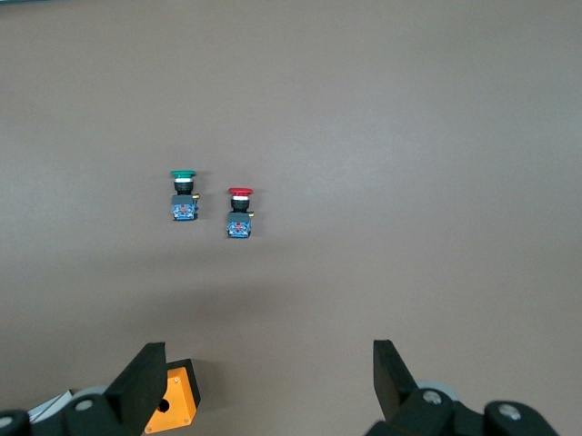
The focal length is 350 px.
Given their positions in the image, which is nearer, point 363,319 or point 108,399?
point 108,399

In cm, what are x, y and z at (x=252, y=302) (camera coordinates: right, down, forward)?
(-6.8, 13.9, 58.6)

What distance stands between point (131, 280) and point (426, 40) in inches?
24.46

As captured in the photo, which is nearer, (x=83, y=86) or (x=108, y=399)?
(x=108, y=399)

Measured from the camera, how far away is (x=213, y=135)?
56.8 cm

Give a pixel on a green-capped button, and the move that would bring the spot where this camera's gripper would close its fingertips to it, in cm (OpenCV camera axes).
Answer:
(183, 194), offset (-16.4, -9.9, 39.4)

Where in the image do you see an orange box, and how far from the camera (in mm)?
(173, 404), 531 mm

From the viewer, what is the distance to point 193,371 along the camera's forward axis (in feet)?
1.932

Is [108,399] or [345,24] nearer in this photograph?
[108,399]

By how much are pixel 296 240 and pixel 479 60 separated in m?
0.417

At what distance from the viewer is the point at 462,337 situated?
1.950ft

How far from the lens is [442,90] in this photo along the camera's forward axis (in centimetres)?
56.7

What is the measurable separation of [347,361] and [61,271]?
0.502 metres

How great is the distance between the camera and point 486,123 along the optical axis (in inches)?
22.50

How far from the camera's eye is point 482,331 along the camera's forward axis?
1.949 ft

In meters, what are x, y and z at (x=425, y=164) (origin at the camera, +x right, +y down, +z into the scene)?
(0.216, -0.090, 0.575)

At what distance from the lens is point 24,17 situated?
1.811 ft

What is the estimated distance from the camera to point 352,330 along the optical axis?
1.941 ft

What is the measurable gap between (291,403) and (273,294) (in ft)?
0.632

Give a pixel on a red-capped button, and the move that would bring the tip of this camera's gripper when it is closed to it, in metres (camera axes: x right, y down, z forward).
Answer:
[239,211], offset (-0.074, -0.073, 0.392)
